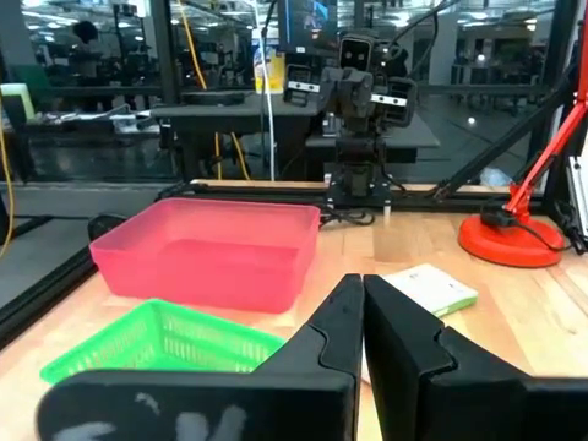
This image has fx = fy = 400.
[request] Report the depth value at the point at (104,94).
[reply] 3.313 m
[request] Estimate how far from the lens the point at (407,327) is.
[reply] 0.072 m
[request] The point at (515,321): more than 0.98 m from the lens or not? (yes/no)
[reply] no
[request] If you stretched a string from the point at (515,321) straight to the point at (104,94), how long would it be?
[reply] 3.580 m
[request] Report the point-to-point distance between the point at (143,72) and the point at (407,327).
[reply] 3.688 m
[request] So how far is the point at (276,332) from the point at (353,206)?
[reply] 0.367 m
